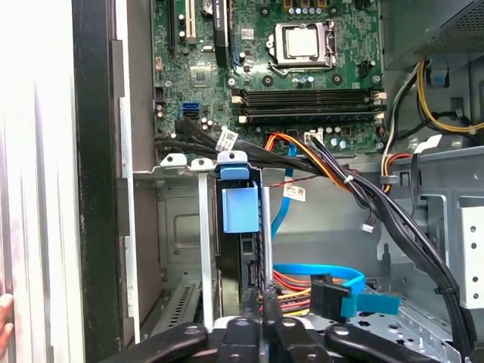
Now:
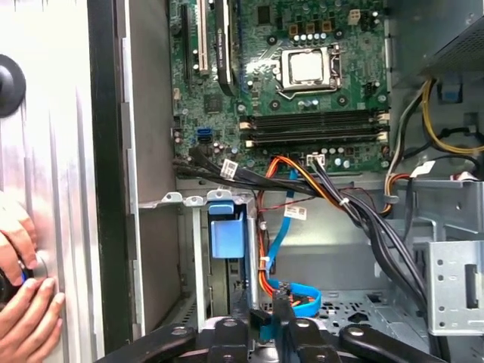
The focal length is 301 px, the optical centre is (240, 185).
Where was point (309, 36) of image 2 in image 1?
[304, 10]
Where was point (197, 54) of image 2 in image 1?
[183, 20]
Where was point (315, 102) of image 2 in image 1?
[311, 79]
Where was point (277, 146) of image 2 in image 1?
[270, 125]
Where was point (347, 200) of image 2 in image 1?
[351, 177]
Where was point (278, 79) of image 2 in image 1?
[272, 53]
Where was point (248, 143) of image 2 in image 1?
[241, 118]
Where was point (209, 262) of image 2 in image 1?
[217, 240]
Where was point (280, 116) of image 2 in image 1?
[274, 93]
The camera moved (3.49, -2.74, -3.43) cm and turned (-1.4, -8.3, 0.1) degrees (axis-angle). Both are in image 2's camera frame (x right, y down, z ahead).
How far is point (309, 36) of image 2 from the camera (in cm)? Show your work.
In image 1: (304, 10)
Lens distortion: small
Without the rotation = (304, 10) rotated by (1.4, 8.3, -0.1) degrees = (352, -8)
Shift in y = -8 − 36 = -44 px
Pixels from centre = -8 − 185 = -193 px
Depth = (focal length × move down − pixels from centre × move ahead) ÷ shift = (301 × (-2.74) − (-193) × (-3.43)) ÷ (-44) = (-824.74 − 661.99) ÷ (-44) = -1486.73 ÷ (-44) = 33.8 cm
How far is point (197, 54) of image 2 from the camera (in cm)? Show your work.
In image 1: (183, 20)
Lens distortion: small
Without the rotation = (183, 20) rotated by (1.4, 8.3, -0.1) degrees = (227, 13)
Shift in y = 13 − 54 = -41 px
Pixels from centre = 13 − 185 = -172 px
Depth = (focal length × move down − pixels from centre × move ahead) ÷ shift = (301 × (-2.74) − (-172) × (-3.43)) ÷ (-41) = (-824.74 − 589.96) ÷ (-41) = -1414.7 ÷ (-41) = 34.5 cm
